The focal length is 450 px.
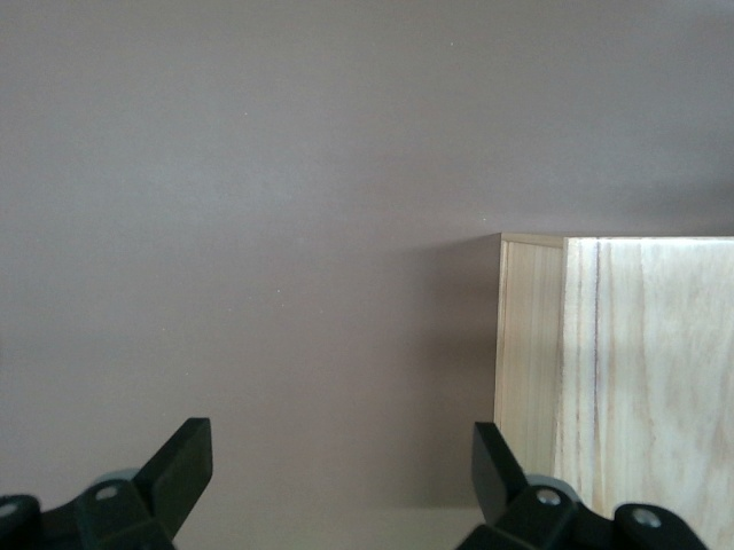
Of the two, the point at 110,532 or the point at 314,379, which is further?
the point at 314,379

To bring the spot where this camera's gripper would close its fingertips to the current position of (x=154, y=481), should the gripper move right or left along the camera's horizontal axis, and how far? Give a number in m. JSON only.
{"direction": "left", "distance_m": 0.048}

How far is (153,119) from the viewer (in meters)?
0.59

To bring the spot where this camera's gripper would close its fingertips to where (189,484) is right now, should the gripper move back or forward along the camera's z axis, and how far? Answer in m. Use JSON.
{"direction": "back", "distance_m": 0.028}

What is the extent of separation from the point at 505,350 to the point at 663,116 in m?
0.38

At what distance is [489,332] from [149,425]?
0.51 m

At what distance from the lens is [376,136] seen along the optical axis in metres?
0.59

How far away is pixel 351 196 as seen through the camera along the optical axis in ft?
1.98

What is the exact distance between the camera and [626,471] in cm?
43.1

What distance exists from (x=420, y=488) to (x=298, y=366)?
256 mm

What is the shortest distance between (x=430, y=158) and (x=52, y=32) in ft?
1.71

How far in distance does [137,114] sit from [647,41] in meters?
0.68

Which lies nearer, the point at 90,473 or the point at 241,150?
the point at 241,150

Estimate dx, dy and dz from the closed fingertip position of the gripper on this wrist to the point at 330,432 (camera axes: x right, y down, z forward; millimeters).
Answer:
(-47, 159, 478)

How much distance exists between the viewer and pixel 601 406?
16.58 inches

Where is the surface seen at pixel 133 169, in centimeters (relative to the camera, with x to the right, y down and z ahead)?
(-32.1, -15.1, 59.8)

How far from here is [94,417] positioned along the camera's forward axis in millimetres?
639

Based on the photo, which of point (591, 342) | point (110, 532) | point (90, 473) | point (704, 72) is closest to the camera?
point (110, 532)

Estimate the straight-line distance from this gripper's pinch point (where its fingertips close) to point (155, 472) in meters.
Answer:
0.07

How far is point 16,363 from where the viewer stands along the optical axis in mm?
629

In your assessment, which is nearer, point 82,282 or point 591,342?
point 591,342

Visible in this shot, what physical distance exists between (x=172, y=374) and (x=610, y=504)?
563 millimetres

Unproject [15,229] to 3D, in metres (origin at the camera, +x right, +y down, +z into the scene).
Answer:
(-0.489, -0.069, 0.607)

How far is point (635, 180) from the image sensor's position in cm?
60.2

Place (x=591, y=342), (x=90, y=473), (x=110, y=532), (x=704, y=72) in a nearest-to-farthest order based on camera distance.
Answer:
(x=110, y=532) → (x=591, y=342) → (x=704, y=72) → (x=90, y=473)

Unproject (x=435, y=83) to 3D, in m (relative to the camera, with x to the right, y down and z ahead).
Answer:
(0.086, -0.261, 0.586)

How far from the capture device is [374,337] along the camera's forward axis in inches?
24.67
